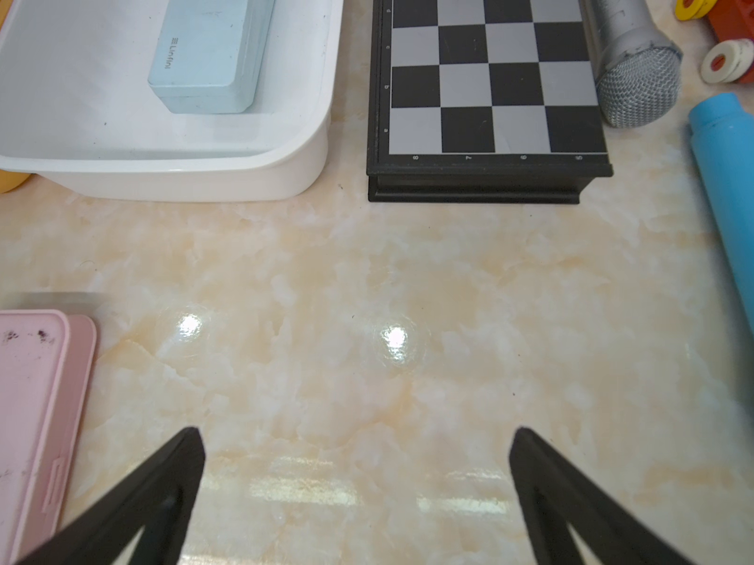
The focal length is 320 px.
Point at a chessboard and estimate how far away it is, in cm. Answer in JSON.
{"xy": [486, 128], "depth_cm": 22.1}
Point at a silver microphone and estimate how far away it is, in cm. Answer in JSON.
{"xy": [636, 57], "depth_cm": 21.9}
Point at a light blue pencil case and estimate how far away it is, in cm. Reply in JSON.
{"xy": [203, 77], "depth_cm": 22.4}
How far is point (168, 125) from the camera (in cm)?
28.7
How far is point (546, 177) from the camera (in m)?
0.212
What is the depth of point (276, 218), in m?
0.257
